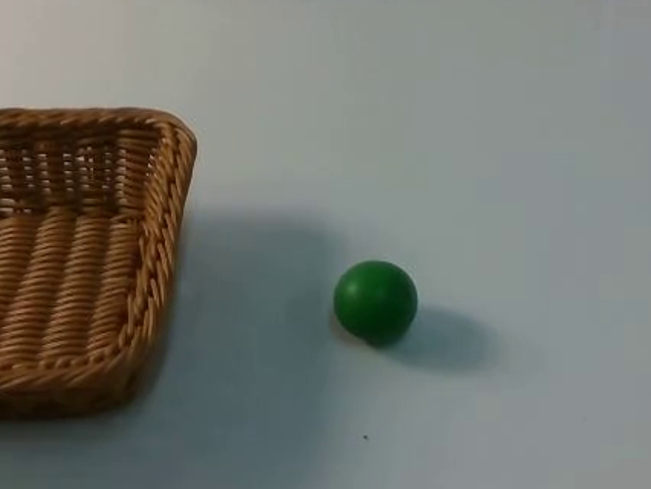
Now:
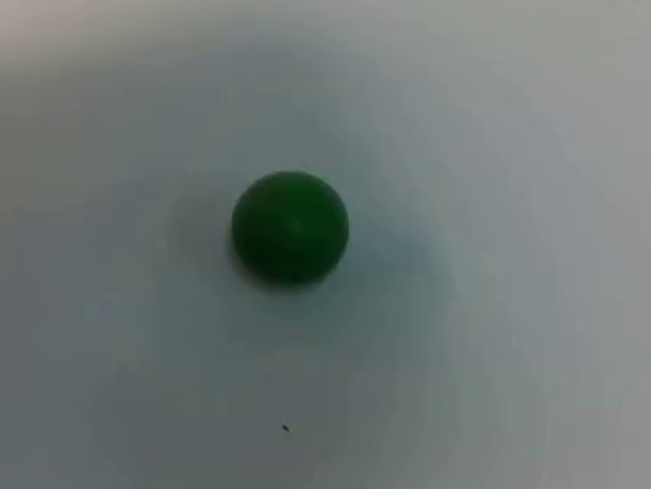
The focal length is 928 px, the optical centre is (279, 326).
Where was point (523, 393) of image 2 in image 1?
[546, 428]
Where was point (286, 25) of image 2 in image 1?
[372, 197]
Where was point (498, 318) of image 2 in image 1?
[527, 379]
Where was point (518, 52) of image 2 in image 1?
[542, 219]
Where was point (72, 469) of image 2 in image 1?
[199, 459]
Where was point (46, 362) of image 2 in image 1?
[185, 390]
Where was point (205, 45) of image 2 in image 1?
[314, 206]
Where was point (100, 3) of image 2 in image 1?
[240, 180]
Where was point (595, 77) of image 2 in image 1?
[599, 236]
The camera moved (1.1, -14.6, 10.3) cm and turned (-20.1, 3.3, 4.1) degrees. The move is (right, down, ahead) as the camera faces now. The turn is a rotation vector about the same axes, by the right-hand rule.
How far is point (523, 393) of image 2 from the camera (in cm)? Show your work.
Same point in image 1: (546, 428)
Lens distortion: small
With the camera's turn undone = (546, 428) rotated by (20.1, -3.3, -4.1) degrees = (490, 81)
Parallax in y = 81 - 393 = -312 px
Pixels from centre = 81 - 326 = -245 px
Depth = (focal length · move down - pixels from centre · move ahead) / parallax = (928 · (-14.6) - (-245) · 10.3) / (-312) = (-13548.8 - (-2523.5)) / (-312) = -11025.3 / (-312) = 35.3 cm
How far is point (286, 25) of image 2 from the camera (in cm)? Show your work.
Same point in image 1: (372, 197)
Lens distortion: small
With the camera's turn undone = (372, 197) rotated by (20.1, -3.3, -4.1) degrees = (303, -172)
Parallax in y = -172 - 25 = -197 px
Pixels from centre = -172 - 326 = -498 px
Depth = (focal length · move down - pixels from centre · move ahead) / parallax = (928 · (-14.6) - (-498) · 10.3) / (-197) = (-13548.8 - (-5129.4)) / (-197) = -8419.4 / (-197) = 42.7 cm
